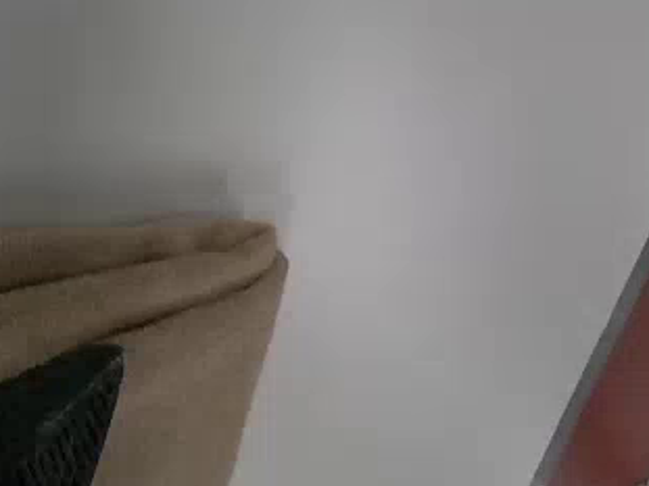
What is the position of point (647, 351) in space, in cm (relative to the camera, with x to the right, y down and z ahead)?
(113.3, 38.6, 280.4)

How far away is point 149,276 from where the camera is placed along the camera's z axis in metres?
0.333

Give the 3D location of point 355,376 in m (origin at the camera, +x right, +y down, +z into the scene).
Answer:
(0.020, 0.080, 0.512)

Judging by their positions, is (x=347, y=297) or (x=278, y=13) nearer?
(x=278, y=13)

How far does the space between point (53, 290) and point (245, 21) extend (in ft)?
0.409

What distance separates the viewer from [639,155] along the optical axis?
0.525 m

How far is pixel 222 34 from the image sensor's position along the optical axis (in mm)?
328

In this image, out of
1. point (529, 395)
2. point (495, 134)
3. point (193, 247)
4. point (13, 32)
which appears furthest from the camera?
point (529, 395)

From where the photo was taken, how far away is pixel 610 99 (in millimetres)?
475

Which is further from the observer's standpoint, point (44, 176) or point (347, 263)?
point (347, 263)

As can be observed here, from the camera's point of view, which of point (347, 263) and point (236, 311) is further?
point (347, 263)

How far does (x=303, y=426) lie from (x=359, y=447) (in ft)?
0.207

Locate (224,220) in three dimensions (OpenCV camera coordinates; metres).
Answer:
(-0.045, -0.011, 0.387)

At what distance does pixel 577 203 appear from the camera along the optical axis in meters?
0.522

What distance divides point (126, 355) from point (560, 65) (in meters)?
0.269

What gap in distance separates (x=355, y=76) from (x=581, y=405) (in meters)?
2.633

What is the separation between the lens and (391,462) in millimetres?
594

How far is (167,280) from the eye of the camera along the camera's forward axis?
0.335 meters

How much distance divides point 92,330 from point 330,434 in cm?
24.7

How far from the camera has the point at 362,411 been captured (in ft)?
1.768

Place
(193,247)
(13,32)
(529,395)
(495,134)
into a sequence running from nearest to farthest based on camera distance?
(13,32) < (193,247) < (495,134) < (529,395)

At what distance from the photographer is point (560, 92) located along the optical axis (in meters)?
0.450

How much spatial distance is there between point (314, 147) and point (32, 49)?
5.30 inches
